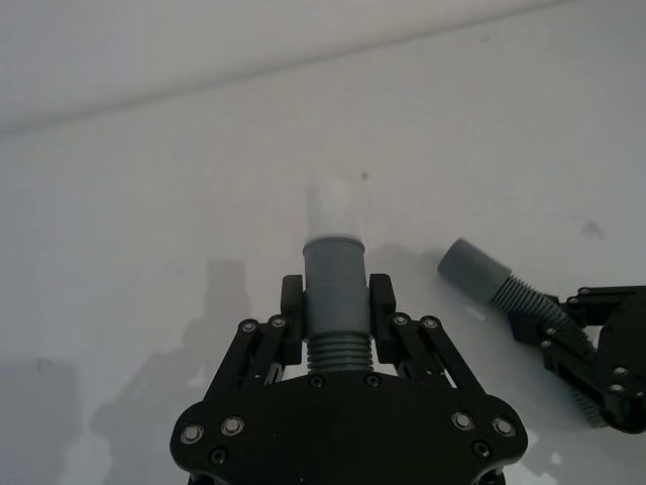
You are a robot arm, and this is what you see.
The estimated depth of the point at [433, 201] from the camera is 308 mm.
When the point at [495, 317] and the point at [247, 332] are compared by camera distance, the farther is the point at [495, 317].
From the camera's viewpoint, the farther of the point at [249, 219] and the point at [326, 24] is the point at [326, 24].
